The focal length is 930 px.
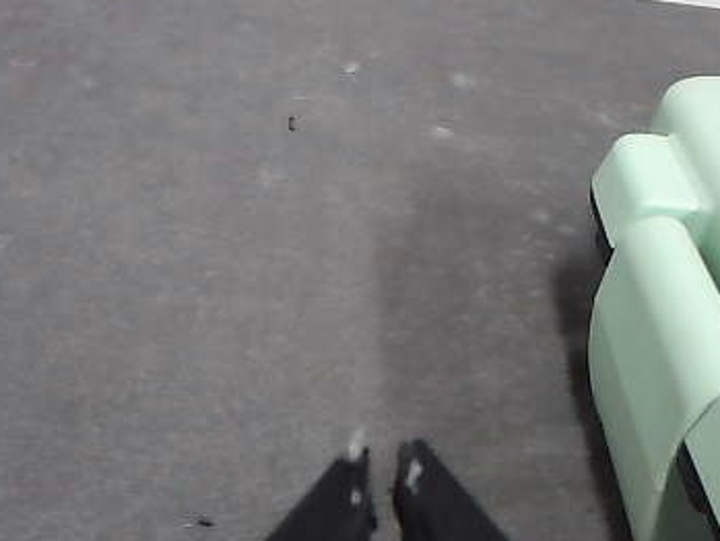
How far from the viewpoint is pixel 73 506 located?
25.8cm

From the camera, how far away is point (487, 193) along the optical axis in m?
0.425

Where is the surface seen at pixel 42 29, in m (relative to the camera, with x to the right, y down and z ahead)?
(-0.172, -0.131, 0.513)

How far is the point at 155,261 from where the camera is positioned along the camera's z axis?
1.155ft

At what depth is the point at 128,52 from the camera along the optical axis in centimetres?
50.3

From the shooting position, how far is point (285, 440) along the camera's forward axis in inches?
11.24

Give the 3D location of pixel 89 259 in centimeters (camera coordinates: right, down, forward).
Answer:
(-9.9, -0.4, 34.9)

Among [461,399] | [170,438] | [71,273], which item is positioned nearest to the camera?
[170,438]

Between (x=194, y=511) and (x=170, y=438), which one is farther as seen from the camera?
(x=170, y=438)

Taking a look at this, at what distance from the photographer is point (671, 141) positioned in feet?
1.001

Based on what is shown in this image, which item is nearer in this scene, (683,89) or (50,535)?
(50,535)

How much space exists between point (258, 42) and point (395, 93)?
0.300 feet

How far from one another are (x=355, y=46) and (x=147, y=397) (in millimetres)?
316

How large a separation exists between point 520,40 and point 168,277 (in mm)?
337

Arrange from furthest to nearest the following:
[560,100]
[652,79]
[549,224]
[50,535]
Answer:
[652,79]
[560,100]
[549,224]
[50,535]

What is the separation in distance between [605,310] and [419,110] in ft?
0.746

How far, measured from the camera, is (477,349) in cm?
33.1

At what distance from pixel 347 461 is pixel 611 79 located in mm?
487

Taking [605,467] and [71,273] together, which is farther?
[71,273]

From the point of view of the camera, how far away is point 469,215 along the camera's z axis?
406mm

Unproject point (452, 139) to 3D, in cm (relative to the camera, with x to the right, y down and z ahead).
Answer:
(4.6, -6.6, 46.5)

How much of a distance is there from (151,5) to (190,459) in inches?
14.51

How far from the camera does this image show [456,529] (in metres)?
0.096
